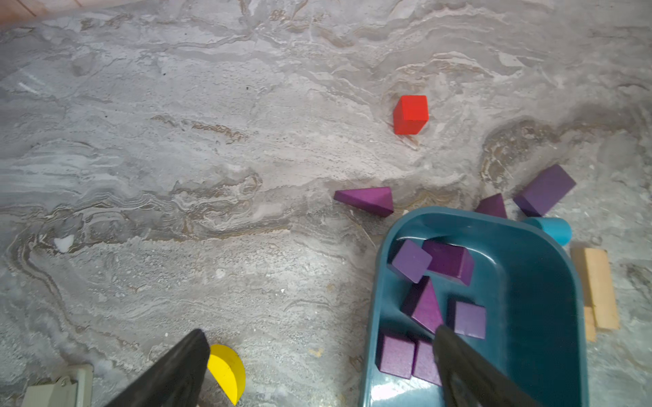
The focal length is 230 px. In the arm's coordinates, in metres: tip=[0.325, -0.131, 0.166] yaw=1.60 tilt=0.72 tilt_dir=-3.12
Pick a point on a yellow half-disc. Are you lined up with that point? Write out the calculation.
Yellow half-disc: pixel (225, 363)
Going straight down, the gripper lands at: (319, 297)
Offset right in the image ≈ -0.086 m
Offset up in the image ≈ -0.051 m
Image right, in the arm's axes = (cos(yaw), sin(yaw)) = (cos(1.60), sin(1.60)) = (-0.029, 1.000)
Image up, in the arm's axes = (-sin(yaw), cos(yaw)) = (-1.000, -0.029)
Move = offset right × image right + offset up × image up = -0.086 × (-0.029, 1.000) + (-0.051) × (-1.000, -0.029) = (0.053, -0.085) m
Goal = tip + move = (0.325, -0.131) + (0.053, -0.085) = (0.378, -0.216) m
Length of the move = √(0.053² + (-0.085)²) = 0.100 m
Lined up (within 0.02 m)? 0.100 ≥ 0.02, so no
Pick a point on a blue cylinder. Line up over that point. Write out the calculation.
Blue cylinder: pixel (555, 226)
Going straight down, the gripper lands at: (319, 297)
Offset right in the image ≈ 0.236 m
Offset up in the image ≈ 0.064 m
Image right, in the arm's axes = (cos(yaw), sin(yaw)) = (cos(1.60), sin(1.60)) = (-0.029, 1.000)
Image up, in the arm's axes = (-sin(yaw), cos(yaw)) = (-1.000, -0.029)
Move = offset right × image right + offset up × image up = 0.236 × (-0.029, 1.000) + 0.064 × (-1.000, -0.029) = (-0.071, 0.234) m
Goal = tip + move = (0.325, -0.131) + (-0.071, 0.234) = (0.254, 0.103) m
Length of the move = √((-0.071)² + 0.234²) = 0.245 m
Already lined up (within 0.02 m)? 0.245 ≥ 0.02, so no
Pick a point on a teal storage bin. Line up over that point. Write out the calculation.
Teal storage bin: pixel (526, 287)
Going straight down, the gripper lands at: (319, 297)
Offset right in the image ≈ 0.198 m
Offset up in the image ≈ 0.010 m
Image right, in the arm's axes = (cos(yaw), sin(yaw)) = (cos(1.60), sin(1.60)) = (-0.029, 1.000)
Image up, in the arm's axes = (-sin(yaw), cos(yaw)) = (-1.000, -0.029)
Move = offset right × image right + offset up × image up = 0.198 × (-0.029, 1.000) + 0.010 × (-1.000, -0.029) = (-0.016, 0.198) m
Goal = tip + move = (0.325, -0.131) + (-0.016, 0.198) = (0.309, 0.067) m
Length of the move = √((-0.016)² + 0.198²) = 0.199 m
Already lined up (within 0.02 m)? 0.199 ≥ 0.02, so no
